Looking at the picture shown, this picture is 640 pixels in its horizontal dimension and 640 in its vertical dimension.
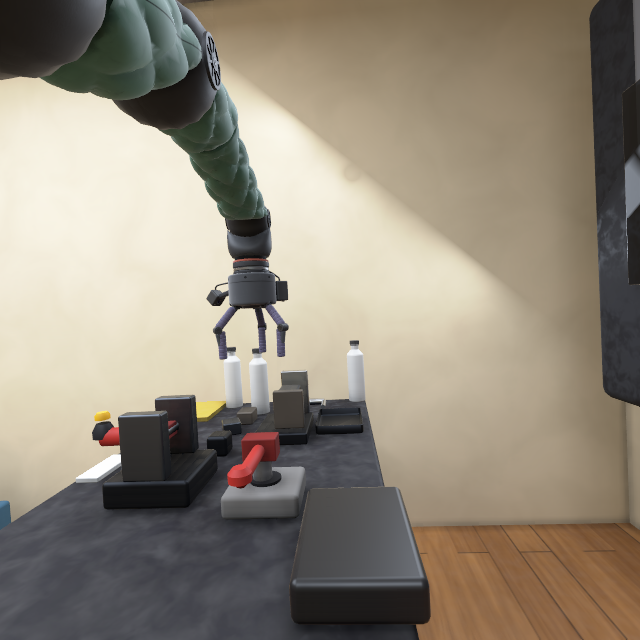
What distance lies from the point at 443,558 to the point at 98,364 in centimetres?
185.1

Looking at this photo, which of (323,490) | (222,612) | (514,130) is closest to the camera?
(222,612)

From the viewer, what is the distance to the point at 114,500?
67.4cm

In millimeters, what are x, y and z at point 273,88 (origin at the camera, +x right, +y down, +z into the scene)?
(-224, -1115, 1826)

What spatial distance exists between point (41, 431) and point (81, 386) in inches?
12.71

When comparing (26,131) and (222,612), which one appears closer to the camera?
(222,612)

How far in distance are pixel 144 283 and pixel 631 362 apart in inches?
79.84

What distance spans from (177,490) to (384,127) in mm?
1749

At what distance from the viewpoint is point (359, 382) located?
1.352 metres

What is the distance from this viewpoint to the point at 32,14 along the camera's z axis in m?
0.145

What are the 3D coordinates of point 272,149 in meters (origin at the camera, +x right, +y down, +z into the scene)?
(-0.230, -0.825, 1.835)

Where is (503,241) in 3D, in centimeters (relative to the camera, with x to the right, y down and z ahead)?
(86.0, -36.8, 177.7)

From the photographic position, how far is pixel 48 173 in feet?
6.270

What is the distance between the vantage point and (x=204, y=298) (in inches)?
73.93

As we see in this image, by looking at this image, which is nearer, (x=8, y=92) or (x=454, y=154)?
(x=454, y=154)

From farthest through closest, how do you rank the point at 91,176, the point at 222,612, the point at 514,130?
the point at 91,176
the point at 514,130
the point at 222,612

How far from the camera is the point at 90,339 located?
192.2 centimetres

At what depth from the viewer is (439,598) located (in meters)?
1.386

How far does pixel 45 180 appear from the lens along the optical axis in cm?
191.3

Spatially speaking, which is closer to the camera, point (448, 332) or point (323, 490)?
point (323, 490)

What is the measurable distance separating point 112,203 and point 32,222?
17.02 inches

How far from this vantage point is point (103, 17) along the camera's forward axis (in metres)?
0.180

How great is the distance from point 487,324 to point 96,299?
1.929m
